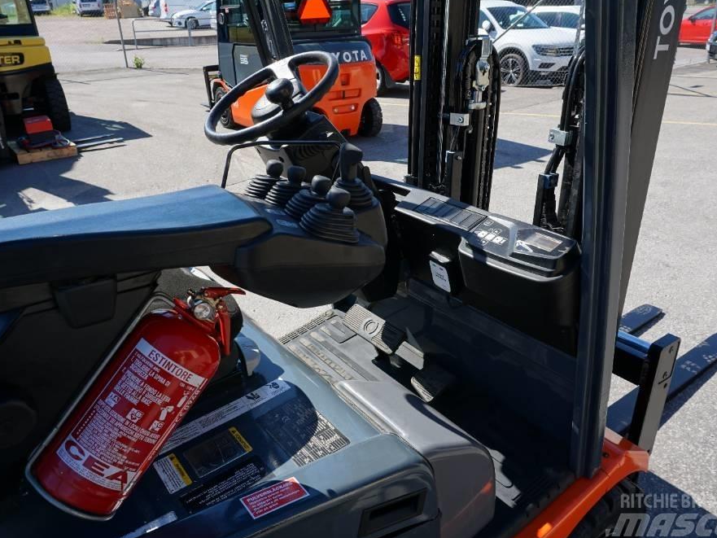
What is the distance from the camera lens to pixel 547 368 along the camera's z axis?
1839 mm

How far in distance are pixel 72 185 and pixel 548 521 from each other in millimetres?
6563

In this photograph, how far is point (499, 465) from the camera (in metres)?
1.88

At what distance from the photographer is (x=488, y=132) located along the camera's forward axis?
2.77m

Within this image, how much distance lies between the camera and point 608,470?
1.81 metres

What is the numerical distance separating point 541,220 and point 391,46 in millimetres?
8949

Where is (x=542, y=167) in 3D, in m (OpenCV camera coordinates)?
(2.16, -1.20, 6.94)

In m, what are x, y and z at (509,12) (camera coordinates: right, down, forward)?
(3.10, -5.25, 12.08)

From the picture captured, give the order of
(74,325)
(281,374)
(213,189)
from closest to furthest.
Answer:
(74,325) → (213,189) → (281,374)

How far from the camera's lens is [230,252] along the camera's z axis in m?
1.19

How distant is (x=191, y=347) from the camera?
1.18 meters

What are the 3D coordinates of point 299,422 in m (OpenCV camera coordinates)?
(-0.15, 0.39, 1.49)

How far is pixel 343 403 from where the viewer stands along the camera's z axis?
1575 mm

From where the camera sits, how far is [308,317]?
3809 mm

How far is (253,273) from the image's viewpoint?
4.02 ft

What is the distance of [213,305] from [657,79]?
133cm

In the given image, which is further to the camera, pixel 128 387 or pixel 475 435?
pixel 475 435

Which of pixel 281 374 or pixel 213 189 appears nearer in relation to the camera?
pixel 213 189

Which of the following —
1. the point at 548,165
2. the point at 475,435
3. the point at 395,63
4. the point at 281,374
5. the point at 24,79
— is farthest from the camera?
the point at 395,63

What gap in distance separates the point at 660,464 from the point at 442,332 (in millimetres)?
1181

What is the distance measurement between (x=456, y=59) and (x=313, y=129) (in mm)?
902

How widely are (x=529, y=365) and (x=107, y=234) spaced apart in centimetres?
137

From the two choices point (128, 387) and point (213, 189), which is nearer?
point (128, 387)
